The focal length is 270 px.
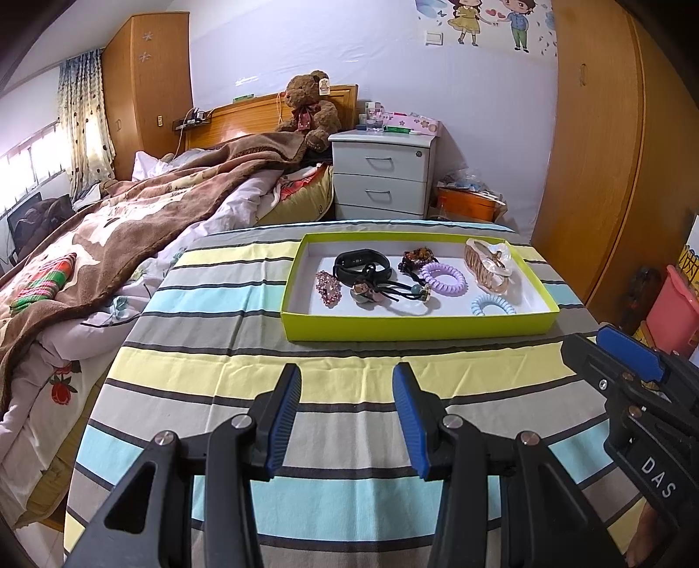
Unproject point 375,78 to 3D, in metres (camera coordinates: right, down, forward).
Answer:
(0.159, -1.179, 1.061)

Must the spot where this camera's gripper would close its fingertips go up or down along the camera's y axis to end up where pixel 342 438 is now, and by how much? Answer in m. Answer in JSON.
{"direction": "down", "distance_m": 0.061}

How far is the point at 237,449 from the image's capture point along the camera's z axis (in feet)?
0.21

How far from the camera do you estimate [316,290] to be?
0.29 metres

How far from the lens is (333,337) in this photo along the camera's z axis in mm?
231

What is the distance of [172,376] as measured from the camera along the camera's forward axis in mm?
204

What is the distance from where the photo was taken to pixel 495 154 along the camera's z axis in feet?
3.54

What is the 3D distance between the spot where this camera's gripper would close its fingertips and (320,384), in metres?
0.08

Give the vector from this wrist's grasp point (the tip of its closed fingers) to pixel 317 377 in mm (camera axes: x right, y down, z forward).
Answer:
(-22, 27, 79)

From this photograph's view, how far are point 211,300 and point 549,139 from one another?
1573 mm

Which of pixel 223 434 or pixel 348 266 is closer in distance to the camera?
pixel 223 434

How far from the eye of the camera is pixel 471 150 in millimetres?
1119

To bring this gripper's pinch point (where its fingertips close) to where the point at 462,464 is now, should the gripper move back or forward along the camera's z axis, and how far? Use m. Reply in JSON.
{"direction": "back", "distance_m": 0.073}

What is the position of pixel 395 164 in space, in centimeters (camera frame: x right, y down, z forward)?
(18.9, -51.7, 91.5)

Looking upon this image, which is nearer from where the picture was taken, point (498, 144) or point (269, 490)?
point (269, 490)

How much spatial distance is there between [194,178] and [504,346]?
1220mm

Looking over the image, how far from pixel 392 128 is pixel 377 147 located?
0.26 m

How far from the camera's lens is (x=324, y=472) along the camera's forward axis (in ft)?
0.49

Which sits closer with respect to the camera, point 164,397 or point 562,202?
point 164,397

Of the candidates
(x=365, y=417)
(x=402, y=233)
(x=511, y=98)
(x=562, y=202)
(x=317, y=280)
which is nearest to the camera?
(x=365, y=417)

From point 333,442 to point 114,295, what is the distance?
0.53 m

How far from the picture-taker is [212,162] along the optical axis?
1.07 metres

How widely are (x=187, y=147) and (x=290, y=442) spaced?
2.35 metres

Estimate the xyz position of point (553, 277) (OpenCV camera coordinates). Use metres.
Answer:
(0.306, -0.035, 0.309)

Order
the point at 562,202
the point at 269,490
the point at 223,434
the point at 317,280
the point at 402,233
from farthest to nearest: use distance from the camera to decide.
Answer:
the point at 562,202
the point at 402,233
the point at 317,280
the point at 269,490
the point at 223,434

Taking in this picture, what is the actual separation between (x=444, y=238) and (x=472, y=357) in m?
0.17

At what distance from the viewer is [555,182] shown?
0.86m
